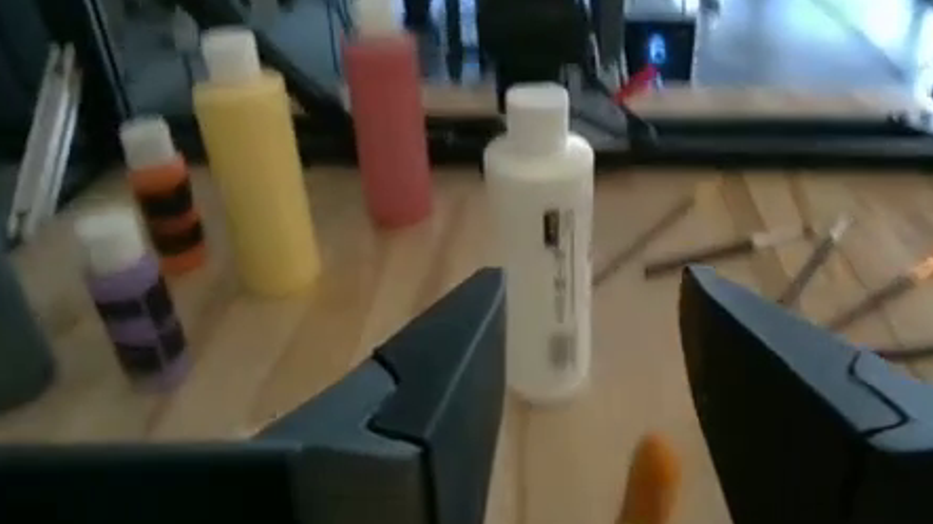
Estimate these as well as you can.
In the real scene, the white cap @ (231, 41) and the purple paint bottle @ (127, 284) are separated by 14 cm, point to point.
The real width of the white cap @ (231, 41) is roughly 3 cm.
